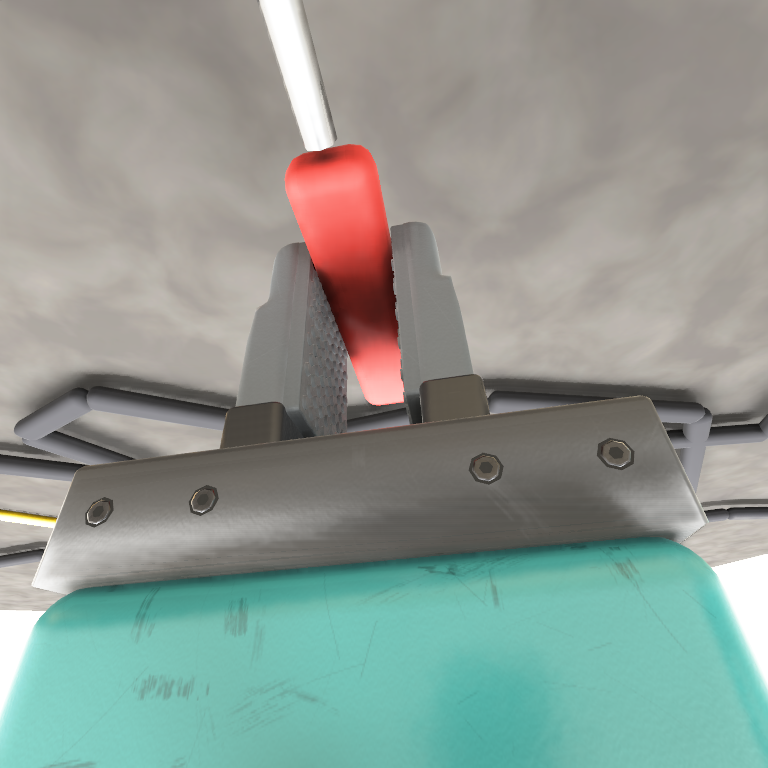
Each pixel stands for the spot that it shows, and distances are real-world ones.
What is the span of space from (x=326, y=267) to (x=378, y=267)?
0.01 meters

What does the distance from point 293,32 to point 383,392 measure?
10.1 centimetres

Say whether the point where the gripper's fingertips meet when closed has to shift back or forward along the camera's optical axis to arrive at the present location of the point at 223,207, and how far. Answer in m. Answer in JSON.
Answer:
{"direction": "forward", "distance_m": 0.052}

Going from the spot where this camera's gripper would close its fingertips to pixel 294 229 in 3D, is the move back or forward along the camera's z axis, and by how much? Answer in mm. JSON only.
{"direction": "forward", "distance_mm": 62}

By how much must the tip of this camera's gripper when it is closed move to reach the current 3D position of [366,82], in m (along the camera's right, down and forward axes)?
(-0.001, -0.071, 0.017)

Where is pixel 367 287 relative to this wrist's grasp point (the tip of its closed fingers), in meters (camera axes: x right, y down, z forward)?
(0.001, 0.004, -0.016)

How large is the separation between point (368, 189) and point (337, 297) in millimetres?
31

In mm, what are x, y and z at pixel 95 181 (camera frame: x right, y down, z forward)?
(-111, -78, 169)

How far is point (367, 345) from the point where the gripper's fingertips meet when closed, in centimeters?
1.7

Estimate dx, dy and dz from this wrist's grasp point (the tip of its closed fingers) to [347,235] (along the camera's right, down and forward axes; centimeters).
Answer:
(-0.3, -0.5, -2.9)

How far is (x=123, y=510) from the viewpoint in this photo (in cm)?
7.0

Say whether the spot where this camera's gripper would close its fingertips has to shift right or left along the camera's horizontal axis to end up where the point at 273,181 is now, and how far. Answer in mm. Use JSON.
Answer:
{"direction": "left", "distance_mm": 38}

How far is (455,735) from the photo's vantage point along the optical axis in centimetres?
4.6

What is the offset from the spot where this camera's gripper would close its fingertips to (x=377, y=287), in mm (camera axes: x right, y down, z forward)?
(4, 4, -16)

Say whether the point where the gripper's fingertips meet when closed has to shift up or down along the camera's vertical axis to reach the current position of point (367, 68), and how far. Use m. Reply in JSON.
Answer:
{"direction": "up", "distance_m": 0.074}

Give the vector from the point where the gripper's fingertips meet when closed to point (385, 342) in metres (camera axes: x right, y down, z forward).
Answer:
(0.006, 0.016, 0.001)

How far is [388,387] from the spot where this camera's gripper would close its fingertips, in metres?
0.04

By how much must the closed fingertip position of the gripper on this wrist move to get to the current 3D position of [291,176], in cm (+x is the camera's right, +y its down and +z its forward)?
(-1.4, -1.4, -3.8)

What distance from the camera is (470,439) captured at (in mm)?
66

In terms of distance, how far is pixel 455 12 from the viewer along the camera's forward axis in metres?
0.13
